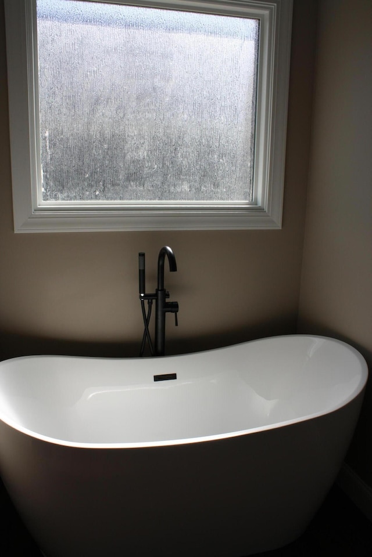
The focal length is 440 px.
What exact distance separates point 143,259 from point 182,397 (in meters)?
0.67

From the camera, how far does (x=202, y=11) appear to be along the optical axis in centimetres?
203

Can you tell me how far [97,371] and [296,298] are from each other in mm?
1118

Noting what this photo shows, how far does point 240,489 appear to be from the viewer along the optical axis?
1377 millimetres

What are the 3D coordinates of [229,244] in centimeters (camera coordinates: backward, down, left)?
(-220, -17, -22)

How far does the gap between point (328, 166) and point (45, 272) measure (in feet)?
4.65

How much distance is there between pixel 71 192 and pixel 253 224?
0.90 metres

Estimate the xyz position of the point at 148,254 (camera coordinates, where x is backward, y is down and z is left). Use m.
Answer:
(-2.09, -0.12, 0.18)

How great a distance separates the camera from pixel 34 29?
71.6 inches

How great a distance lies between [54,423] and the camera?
5.86ft

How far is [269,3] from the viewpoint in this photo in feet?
6.70

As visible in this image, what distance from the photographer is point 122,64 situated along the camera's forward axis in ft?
6.59

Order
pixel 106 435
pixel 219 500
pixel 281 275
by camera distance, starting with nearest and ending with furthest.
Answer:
1. pixel 219 500
2. pixel 106 435
3. pixel 281 275

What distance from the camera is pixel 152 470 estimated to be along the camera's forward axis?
1.27 meters

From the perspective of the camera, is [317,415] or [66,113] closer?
[317,415]

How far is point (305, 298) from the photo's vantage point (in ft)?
7.57

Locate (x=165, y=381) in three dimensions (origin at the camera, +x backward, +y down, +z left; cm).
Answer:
(-202, 48, 9)

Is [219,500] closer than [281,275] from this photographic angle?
Yes

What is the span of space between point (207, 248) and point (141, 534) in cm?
127

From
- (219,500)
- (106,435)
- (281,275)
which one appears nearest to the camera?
(219,500)

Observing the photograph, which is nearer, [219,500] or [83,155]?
[219,500]

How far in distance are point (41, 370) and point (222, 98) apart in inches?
60.7

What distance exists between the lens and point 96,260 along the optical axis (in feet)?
6.68
